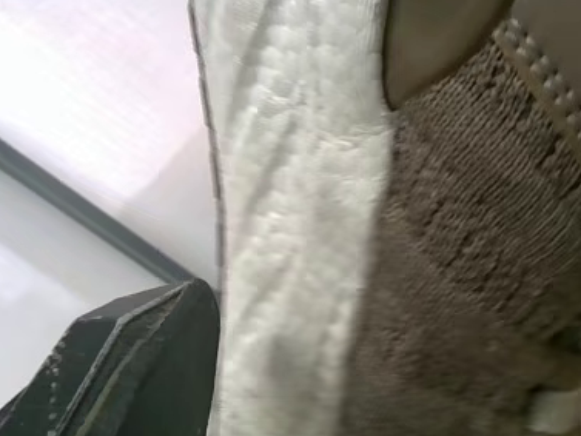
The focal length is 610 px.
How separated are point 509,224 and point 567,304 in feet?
0.057

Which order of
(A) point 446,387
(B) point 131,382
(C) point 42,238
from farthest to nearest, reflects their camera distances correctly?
(C) point 42,238
(A) point 446,387
(B) point 131,382

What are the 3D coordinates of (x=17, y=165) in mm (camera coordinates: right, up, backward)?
(-336, 64, -793)

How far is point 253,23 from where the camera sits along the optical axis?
0.103 meters

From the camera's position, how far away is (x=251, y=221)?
0.115 m

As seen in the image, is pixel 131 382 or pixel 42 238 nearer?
pixel 131 382

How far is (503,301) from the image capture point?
0.312 feet

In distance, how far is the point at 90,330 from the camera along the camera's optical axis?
7.8 cm

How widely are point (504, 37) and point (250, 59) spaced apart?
0.042 meters

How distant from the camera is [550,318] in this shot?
3.81 inches

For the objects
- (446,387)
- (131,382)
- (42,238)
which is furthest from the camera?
(42,238)

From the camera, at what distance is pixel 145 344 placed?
7.5 centimetres

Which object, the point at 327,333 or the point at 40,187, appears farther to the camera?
the point at 40,187

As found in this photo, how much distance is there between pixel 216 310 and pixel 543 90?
0.062m

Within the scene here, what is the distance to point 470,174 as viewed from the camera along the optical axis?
0.304ft

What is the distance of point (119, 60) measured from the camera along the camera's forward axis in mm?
819

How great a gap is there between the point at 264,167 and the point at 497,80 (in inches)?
1.70

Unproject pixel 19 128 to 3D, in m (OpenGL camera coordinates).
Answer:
(-0.338, 0.111, -0.804)

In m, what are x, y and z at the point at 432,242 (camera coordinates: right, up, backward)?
(0.023, -0.004, -0.096)

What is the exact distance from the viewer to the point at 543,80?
8.8 cm

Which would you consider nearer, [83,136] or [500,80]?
[500,80]

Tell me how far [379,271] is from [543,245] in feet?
0.088
